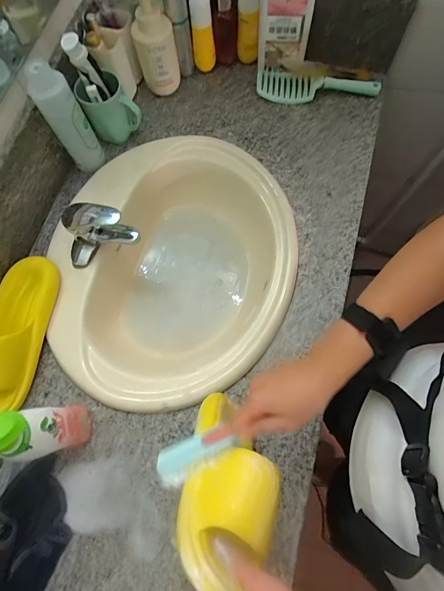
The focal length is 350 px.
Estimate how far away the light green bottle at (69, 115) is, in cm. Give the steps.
Endpoints: (29, 61), (101, 166)
Actual size ≈ 22.7 cm
Size in the image = √((101 - 29)² + (166 - 61)²) = 127 px
Depth = focal length × actual size / size in the image = 350 × 22.7 / 127 = 62.6 cm
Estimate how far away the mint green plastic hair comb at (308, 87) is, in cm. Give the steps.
Endpoints: (256, 81), (377, 96)
Actual size ≈ 25.7 cm
Size in the image = √((377 - 256)² + (96 - 81)²) = 122 px
Depth = focal length × actual size / size in the image = 350 × 25.7 / 122 = 73.7 cm
